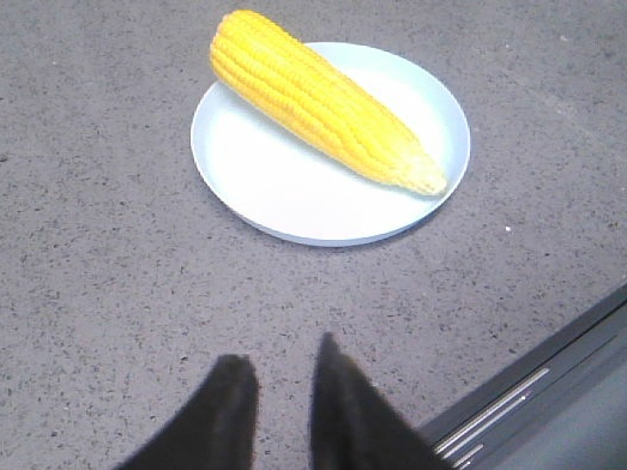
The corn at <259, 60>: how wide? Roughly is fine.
5 centimetres
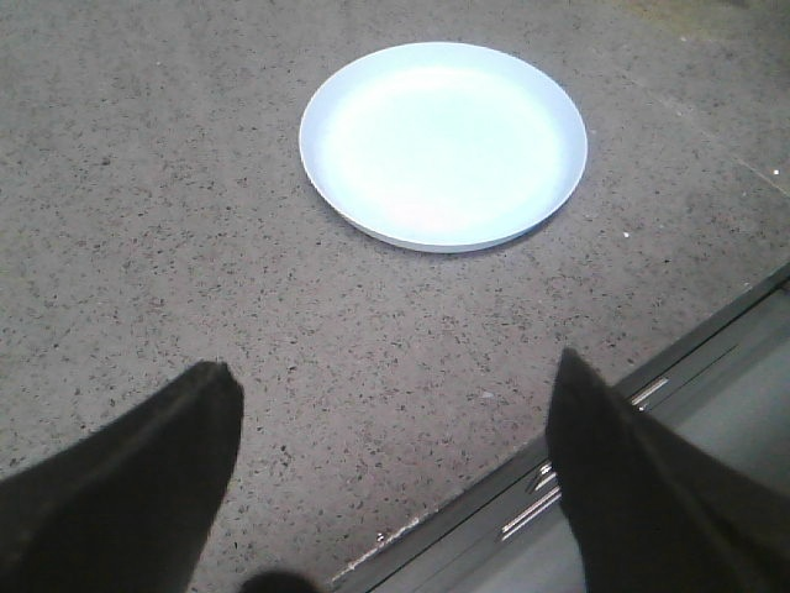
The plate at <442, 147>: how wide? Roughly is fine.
18 centimetres
